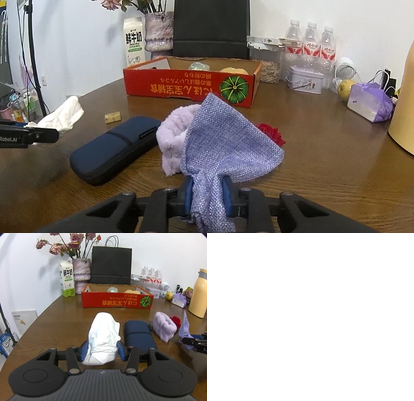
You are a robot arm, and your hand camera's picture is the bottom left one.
Can I get the width of the crumpled white cloth located at (103, 331), in centimeters? 4.6 cm
